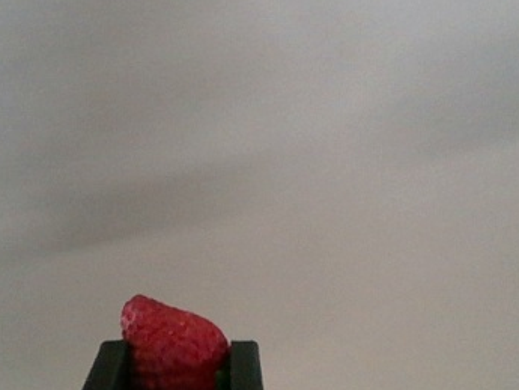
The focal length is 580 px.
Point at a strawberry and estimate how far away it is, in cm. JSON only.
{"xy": [178, 350], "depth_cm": 15.0}
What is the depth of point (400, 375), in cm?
35.5
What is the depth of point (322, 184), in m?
0.30
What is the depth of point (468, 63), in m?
0.27
